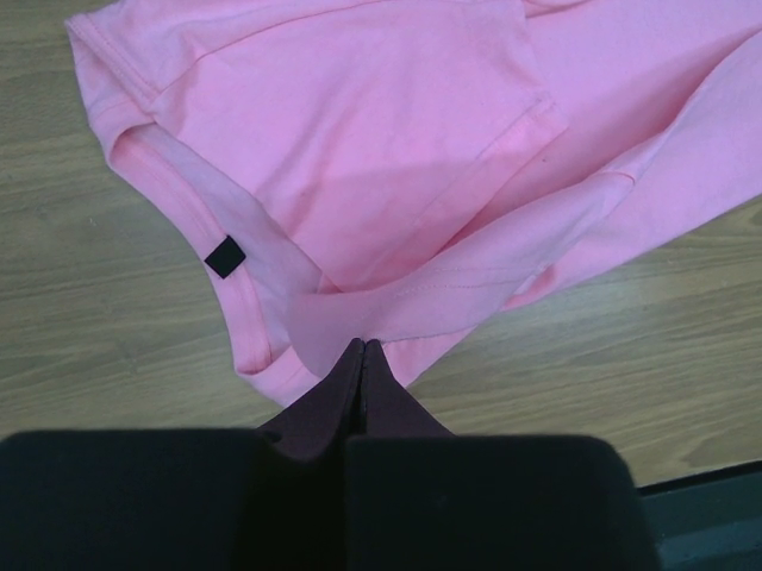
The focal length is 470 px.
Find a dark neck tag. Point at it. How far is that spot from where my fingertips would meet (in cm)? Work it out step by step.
Where the fingertips would meet: at (364, 350), depth ≈ 14.9 cm
Dark neck tag: at (224, 256), depth ≈ 26.9 cm
Ahead = object depth - fingertip depth = 26.9 - 14.9 = 12.0 cm
Right of the fingertips ≈ -8.6 cm
Down from the fingertips ≈ -3.9 cm
Total distance = sqrt(ahead^2 + right^2 + down^2) = sqrt(12.0^2 + (-8.6)^2 + (-3.9)^2) = 15.3 cm
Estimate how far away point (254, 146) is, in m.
0.263
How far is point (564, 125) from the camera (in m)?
0.277
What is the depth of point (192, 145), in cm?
25.9
